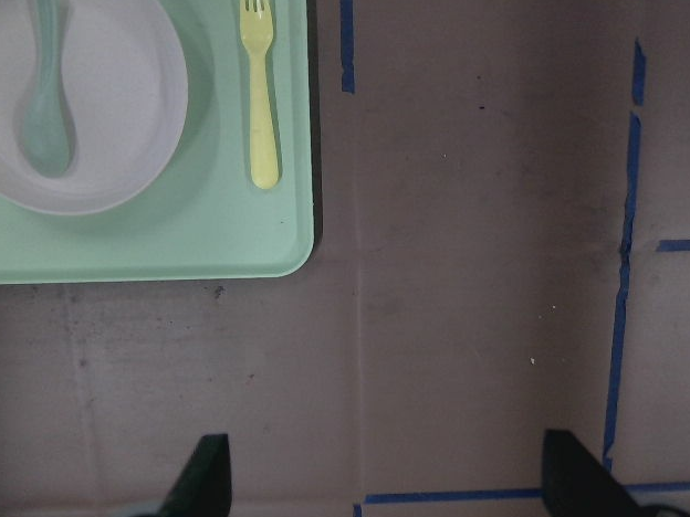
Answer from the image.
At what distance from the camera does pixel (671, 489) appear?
19.1 inches
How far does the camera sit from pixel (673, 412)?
18.5 inches
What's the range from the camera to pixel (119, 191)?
16.7 inches
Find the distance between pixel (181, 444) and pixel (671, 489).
18.2 inches
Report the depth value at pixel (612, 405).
18.5 inches
